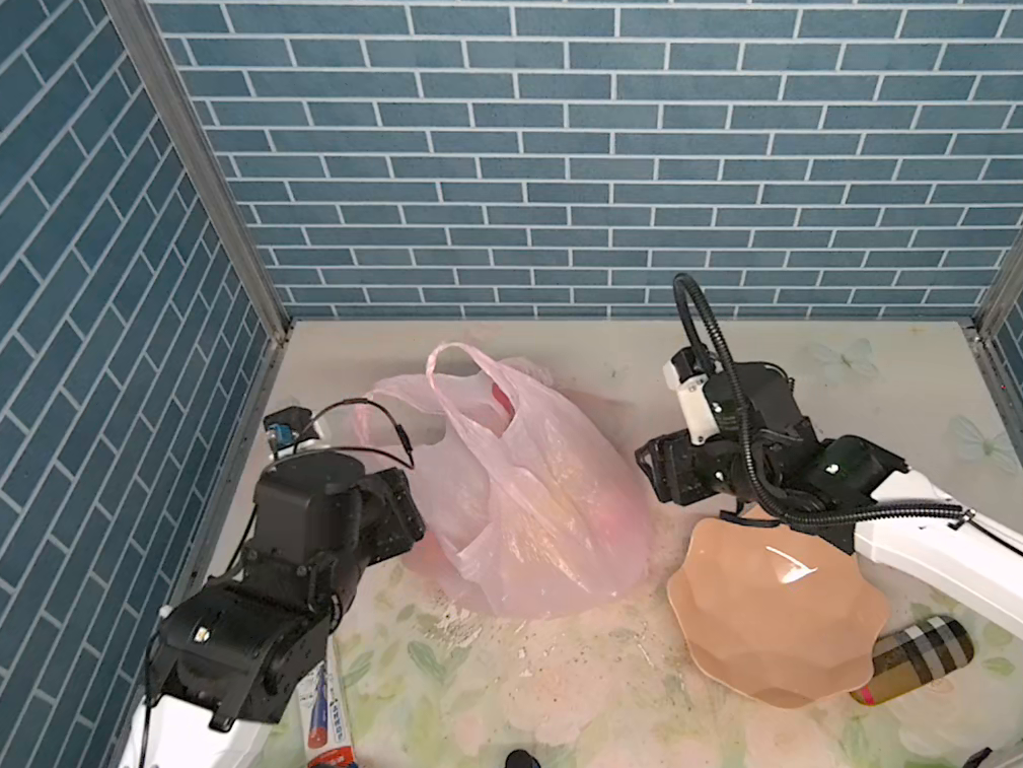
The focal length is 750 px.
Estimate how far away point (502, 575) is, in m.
0.818
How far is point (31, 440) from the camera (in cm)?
72.9
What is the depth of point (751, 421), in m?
0.608
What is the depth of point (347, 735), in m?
0.815
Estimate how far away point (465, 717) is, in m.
0.838
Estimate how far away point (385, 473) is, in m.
0.634
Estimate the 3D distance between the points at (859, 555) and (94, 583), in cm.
80.0
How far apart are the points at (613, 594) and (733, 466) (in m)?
0.278
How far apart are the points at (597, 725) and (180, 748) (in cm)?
50.3
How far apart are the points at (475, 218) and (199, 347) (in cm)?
42.6
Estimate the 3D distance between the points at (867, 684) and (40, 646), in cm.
84.6
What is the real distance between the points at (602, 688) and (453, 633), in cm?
19.1
